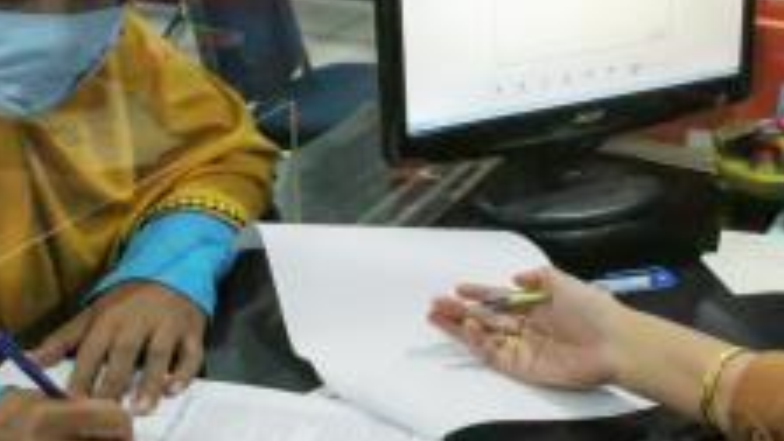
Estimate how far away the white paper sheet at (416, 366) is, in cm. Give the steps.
Edge pixels: (259, 227), (649, 405)
Real span ≈ 38.2 cm
Span in pixels = √((649 − 259)² + (405 − 227)²) = 429 px
Focal length ≈ 1230 px
Distance = focal length × real span ÷ span in pixels = 1230 × 38.2 ÷ 429 = 109.5 cm
